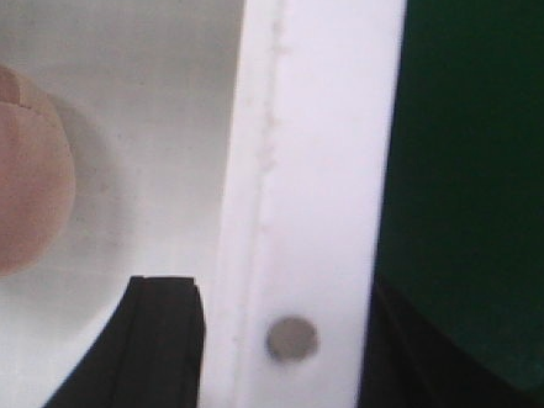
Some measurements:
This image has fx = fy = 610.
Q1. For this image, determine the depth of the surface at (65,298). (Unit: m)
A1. I'd say 0.284 m.

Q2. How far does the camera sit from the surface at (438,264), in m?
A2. I'd say 0.288 m.

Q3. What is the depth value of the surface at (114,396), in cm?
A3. It's about 7.7 cm away.

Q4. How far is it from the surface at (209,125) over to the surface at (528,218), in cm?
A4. Estimated: 15.0 cm.

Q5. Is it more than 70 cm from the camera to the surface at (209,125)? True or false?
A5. False.

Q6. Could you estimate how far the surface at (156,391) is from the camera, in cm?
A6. Roughly 7.9 cm from the viewpoint.

